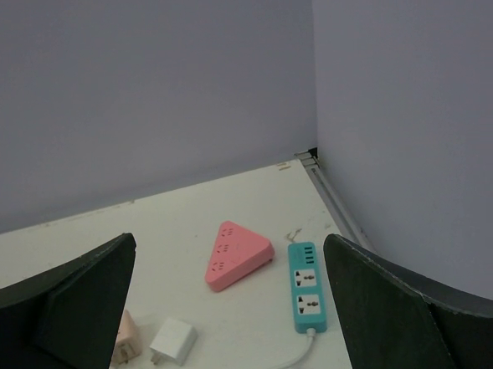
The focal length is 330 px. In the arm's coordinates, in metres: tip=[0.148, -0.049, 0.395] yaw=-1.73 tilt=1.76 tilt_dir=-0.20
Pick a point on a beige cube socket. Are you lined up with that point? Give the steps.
Beige cube socket: pixel (127, 348)
Spot straight below the gripper: below the picture
Gap right in the picture ≈ -0.238 m
Gap up in the picture ≈ 0.147 m
Picture right, in the arm's axes = (cos(yaw), sin(yaw)) = (cos(-1.73), sin(-1.73)) = (-0.159, -0.987)
Picture up, in the arm's axes = (-sin(yaw), cos(yaw)) = (0.987, -0.159)
Move = gap right × picture right + gap up × picture up = -0.238 × (-0.159, -0.987) + 0.147 × (0.987, -0.159) = (0.183, 0.212) m
New position = tip + move = (0.148, -0.049) + (0.183, 0.212) = (0.331, 0.163) m
Length of the move = √(0.183² + 0.212²) = 0.280 m
Lined up (within 0.02 m)? 0.280 ≥ 0.02, so no
